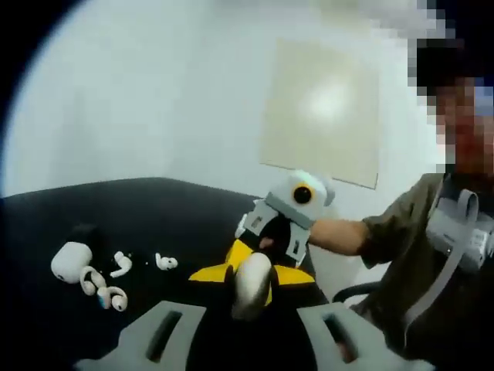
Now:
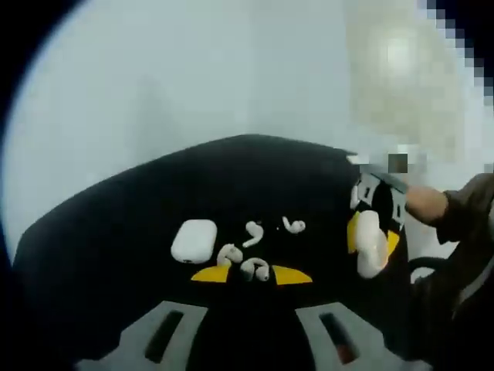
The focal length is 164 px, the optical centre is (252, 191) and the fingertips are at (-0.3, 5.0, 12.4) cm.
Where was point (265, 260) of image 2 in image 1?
[124, 291]
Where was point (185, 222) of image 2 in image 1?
[66, 244]
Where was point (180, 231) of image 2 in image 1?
[60, 250]
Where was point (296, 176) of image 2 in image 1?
[190, 218]
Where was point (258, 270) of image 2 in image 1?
[113, 298]
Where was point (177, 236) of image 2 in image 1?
[57, 254]
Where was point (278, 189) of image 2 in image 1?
[164, 229]
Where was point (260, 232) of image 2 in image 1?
[128, 264]
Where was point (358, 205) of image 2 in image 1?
[243, 234]
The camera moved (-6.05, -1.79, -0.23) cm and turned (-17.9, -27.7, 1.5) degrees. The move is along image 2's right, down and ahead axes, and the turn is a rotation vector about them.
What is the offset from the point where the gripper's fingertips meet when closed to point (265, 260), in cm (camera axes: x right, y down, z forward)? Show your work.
Match in image 1: (124, 291)
Lens distortion: too large to triangulate
Depth by eye ≈ 15.4 cm
Right of the camera ≈ 1.3 cm
Down from the camera ≈ 7.0 cm
Offset = (right, down, depth) - fingertips = (1.3, 7.0, 15.4) - (-0.3, 5.0, 12.4) = (1.6, 2.0, 3.0) cm
Between the fingers? no
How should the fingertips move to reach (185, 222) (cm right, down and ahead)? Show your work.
Match in image 1: (66, 244)
Lens distortion: too large to triangulate
Depth by eye ≈ 17.8 cm
Right of the camera ≈ -7.8 cm
Down from the camera ≈ 3.7 cm
Offset = (right, down, depth) - fingertips = (-7.8, 3.7, 17.8) - (-0.3, 5.0, 12.4) = (-7.5, -1.3, 5.4) cm
Between the fingers? no
